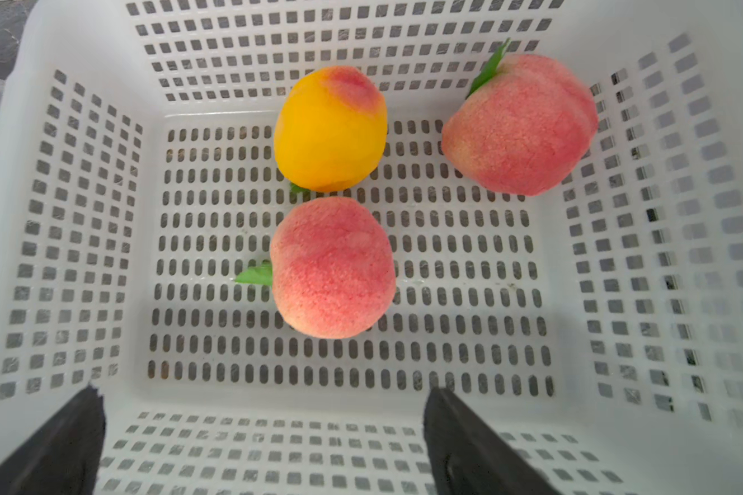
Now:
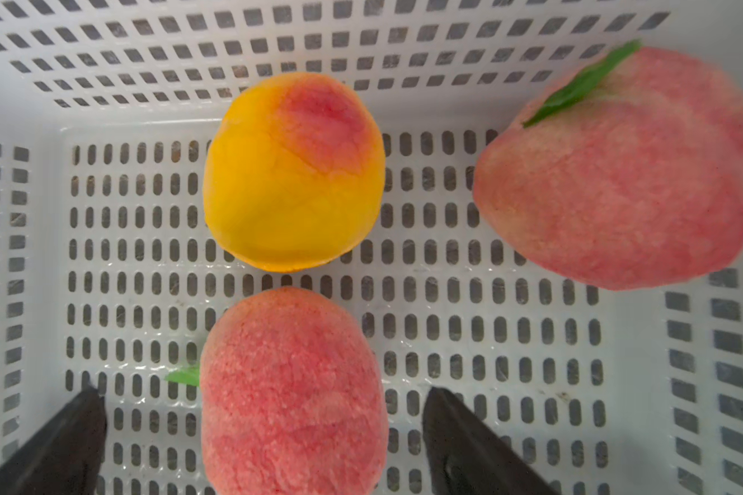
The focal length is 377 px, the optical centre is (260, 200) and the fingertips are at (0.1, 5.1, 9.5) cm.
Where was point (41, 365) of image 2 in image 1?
[138, 277]
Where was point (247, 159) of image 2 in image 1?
[307, 106]
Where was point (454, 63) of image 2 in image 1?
[425, 72]
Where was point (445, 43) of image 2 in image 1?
[418, 58]
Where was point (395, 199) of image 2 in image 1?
[392, 161]
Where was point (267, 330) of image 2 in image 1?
[321, 203]
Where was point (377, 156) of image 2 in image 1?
[383, 110]
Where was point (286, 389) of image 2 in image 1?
[336, 226]
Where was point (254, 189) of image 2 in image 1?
[310, 127]
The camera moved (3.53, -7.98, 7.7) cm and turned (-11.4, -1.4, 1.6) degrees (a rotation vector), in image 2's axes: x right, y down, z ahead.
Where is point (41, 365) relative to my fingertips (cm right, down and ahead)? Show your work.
In image 1: (138, 277)
Lens distortion: small
Without the rotation = (138, 277) rotated by (11.4, 1.4, -1.6) degrees = (152, 204)
Parallax in y = 204 - 365 = -161 px
Pixels from centre = 204 - 200 = 4 px
Depth = (focal length · move down - pixels from centre · move ahead) / parallax = (377 · (-7.98) - 4 · 7.7) / (-161) = (-3008.46 - 30.8) / (-161) = -3039.26 / (-161) = 18.9 cm
Right of the camera ≈ -11.0 cm
Down from the camera ≈ 7.8 cm
Offset = (right, down, depth) - fingertips = (-11.0, 7.8, 18.9) - (0.1, 5.1, 9.5) = (-11.1, 2.7, 9.4) cm
Is that point where the fingertips would close? no
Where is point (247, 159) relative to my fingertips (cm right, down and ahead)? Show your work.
In image 1: (307, 106)
Lens distortion: small
Without the rotation = (307, 106) rotated by (11.4, 1.4, -1.6) degrees = (316, 19)
Parallax in y = 19 - 159 = -140 px
Pixels from centre = 19 - 200 = -181 px
Depth = (focal length · move down - pixels from centre · move ahead) / parallax = (377 · (-7.98) - (-181) · 7.7) / (-140) = (-3008.46 - (-1393.7)) / (-140) = -1614.76 / (-140) = 11.5 cm
Right of the camera = (x - centre x) · depth / focal length = (247 - 260) · 11.5 / 377 = -0.4 cm
Down from the camera = (y - centre y) · depth / focal length = (159 - 200) · 11.5 / 377 = -1.3 cm
Offset = (right, down, depth) - fingertips = (-0.4, -1.3, 11.5) - (0.1, 5.1, 9.5) = (-0.5, -6.4, 2.0) cm
Is that point where the fingertips would close? no
